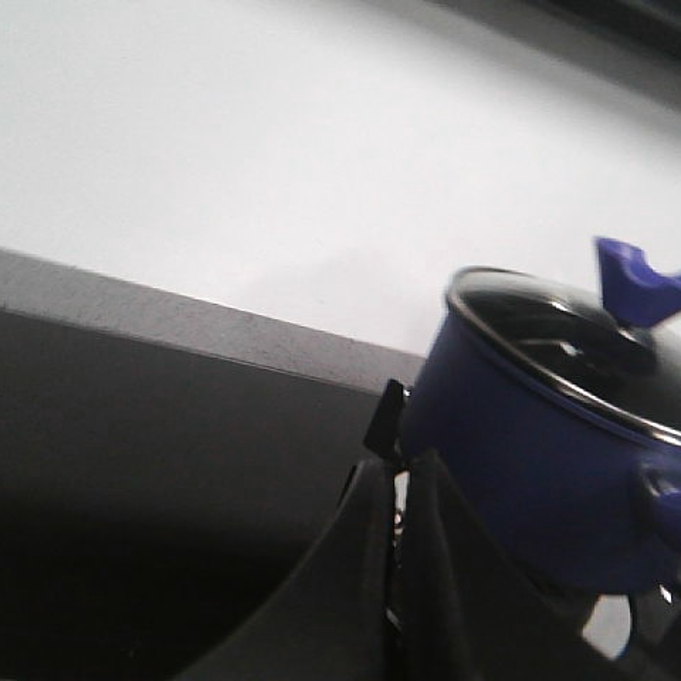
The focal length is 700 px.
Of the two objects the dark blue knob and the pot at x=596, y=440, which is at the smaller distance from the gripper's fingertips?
The pot.
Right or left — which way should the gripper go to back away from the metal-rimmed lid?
Left.
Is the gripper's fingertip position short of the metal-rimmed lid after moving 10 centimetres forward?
Yes.
